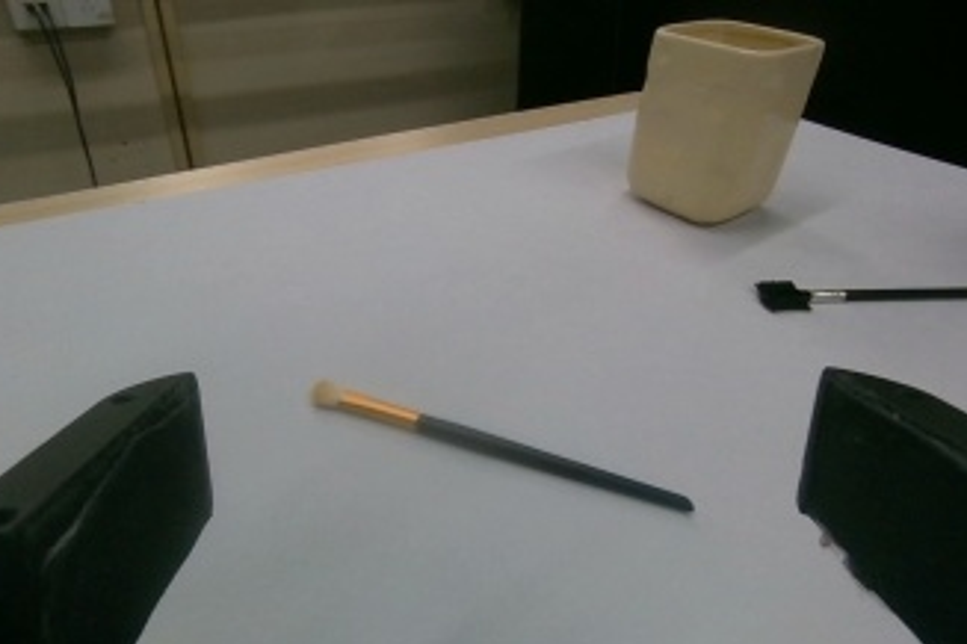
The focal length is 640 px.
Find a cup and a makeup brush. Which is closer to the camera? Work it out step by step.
Cup: pixel (728, 78), depth ≈ 37.2 cm
Makeup brush: pixel (332, 397), depth ≈ 27.6 cm
Compare the depths: 27.6 < 37.2
Closer to the camera: makeup brush
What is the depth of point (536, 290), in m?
0.36
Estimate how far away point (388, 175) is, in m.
0.48
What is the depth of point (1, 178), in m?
1.28
